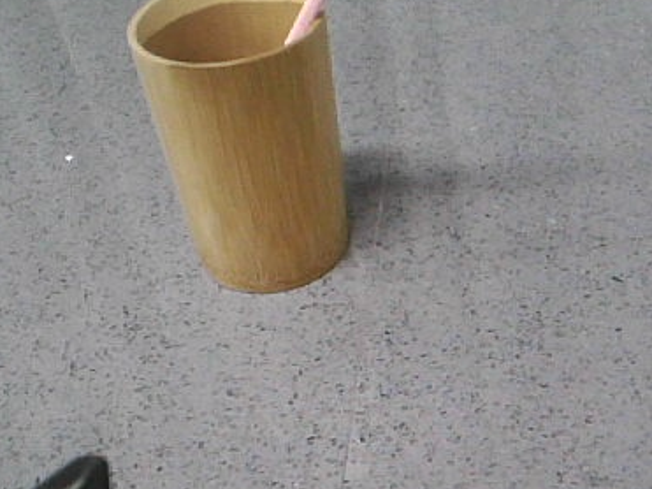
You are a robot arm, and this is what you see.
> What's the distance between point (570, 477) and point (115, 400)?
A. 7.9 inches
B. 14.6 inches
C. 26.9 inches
A
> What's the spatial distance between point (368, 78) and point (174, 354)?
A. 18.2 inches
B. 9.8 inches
B
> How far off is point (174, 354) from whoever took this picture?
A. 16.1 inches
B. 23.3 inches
A
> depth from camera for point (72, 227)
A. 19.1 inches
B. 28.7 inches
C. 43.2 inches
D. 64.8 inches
A
